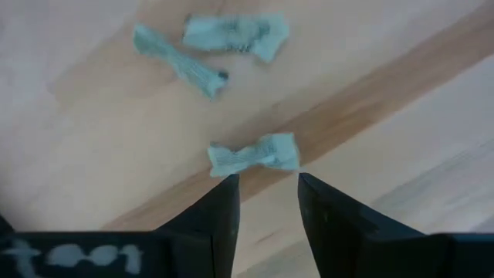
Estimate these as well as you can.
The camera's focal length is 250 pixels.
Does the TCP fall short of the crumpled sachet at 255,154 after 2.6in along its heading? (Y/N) N
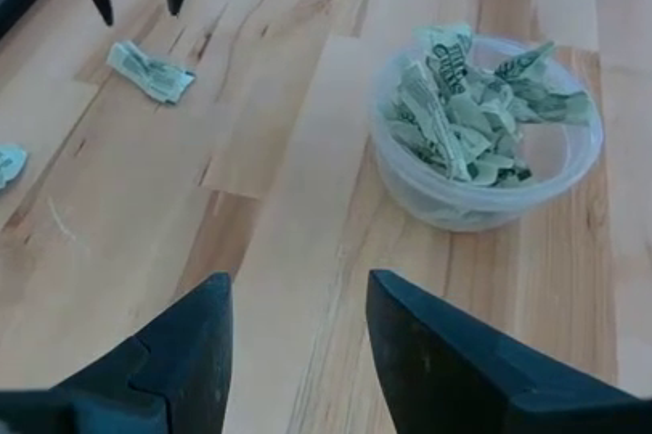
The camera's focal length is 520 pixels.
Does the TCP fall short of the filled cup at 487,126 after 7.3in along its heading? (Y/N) N
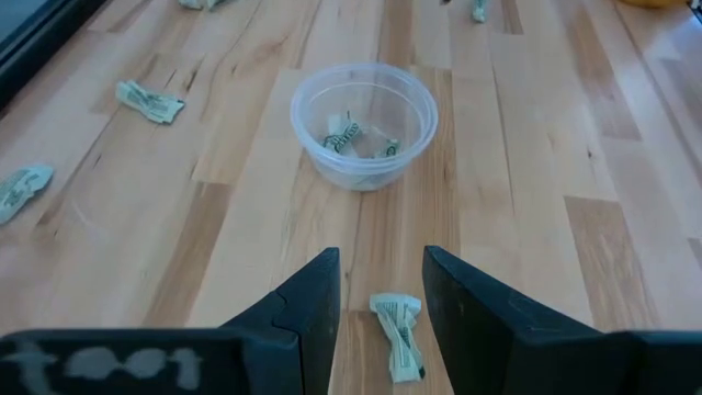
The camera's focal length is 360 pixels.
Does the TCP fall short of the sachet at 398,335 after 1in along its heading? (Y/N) Y
